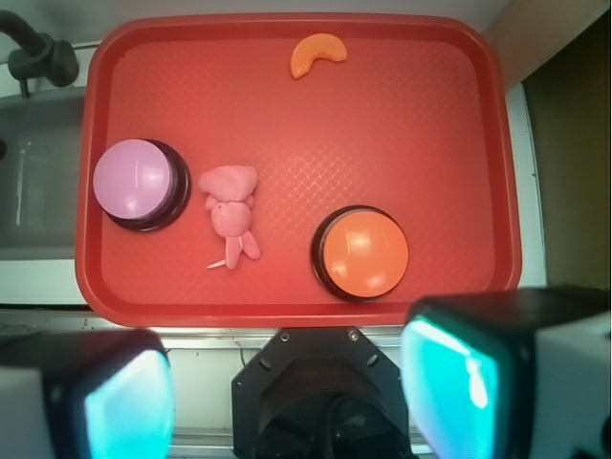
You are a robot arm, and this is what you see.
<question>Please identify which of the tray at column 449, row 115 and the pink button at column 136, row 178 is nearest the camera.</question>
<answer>From the camera's viewpoint, the closer of the tray at column 449, row 115 and the pink button at column 136, row 178 is the pink button.</answer>
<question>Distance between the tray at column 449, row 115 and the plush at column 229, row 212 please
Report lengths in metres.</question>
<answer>Straight-line distance, the tray at column 449, row 115 to the plush at column 229, row 212: 0.243 m.</answer>
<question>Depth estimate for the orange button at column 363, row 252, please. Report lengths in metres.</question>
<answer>Seen from the camera, the orange button at column 363, row 252 lies at a depth of 0.263 m.</answer>
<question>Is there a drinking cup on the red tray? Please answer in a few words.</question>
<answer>No, there is not.</answer>
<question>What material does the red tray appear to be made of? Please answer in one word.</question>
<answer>Plastic</answer>
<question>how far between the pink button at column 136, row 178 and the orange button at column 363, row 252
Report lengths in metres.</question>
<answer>The vector from the pink button at column 136, row 178 to the orange button at column 363, row 252 has a length of 0.207 m.</answer>
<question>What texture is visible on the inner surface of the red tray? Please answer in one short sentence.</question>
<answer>The surface has a fine, raised crisscross texture.</answer>
